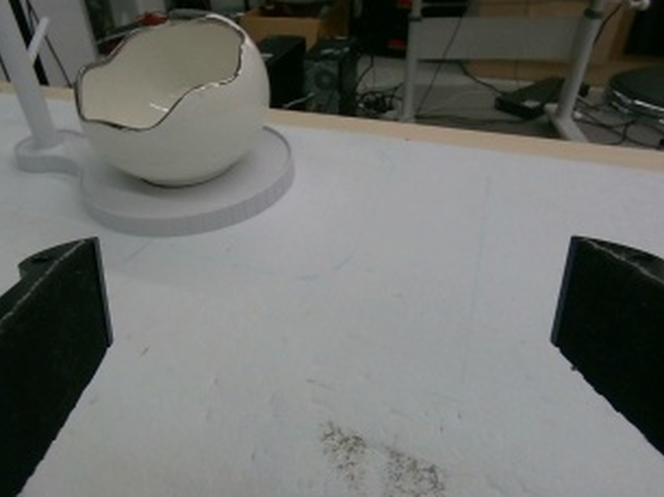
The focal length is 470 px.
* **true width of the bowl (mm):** 125
